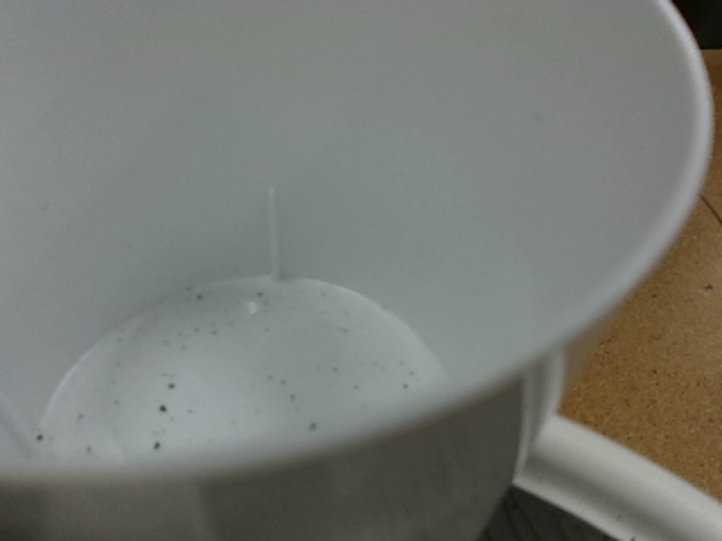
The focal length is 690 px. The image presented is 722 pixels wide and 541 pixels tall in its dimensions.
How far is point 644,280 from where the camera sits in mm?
502

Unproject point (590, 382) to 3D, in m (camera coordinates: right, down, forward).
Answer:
(0.132, 0.068, 0.422)

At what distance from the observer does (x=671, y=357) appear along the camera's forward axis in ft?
1.465

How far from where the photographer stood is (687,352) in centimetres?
45.2

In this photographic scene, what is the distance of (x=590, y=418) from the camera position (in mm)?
402

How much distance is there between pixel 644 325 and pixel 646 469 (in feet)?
1.114

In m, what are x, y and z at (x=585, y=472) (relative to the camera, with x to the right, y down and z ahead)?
(0.047, 0.045, 0.153)

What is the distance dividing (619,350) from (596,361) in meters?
0.021

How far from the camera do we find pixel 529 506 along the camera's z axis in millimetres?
153

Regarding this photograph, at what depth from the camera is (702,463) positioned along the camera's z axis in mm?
386

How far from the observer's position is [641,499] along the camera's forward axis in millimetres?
149

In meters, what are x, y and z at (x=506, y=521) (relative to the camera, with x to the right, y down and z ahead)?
(0.029, 0.054, 0.150)

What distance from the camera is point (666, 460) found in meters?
0.385

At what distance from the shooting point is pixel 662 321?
1.551 feet

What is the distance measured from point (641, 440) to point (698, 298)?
0.150 m
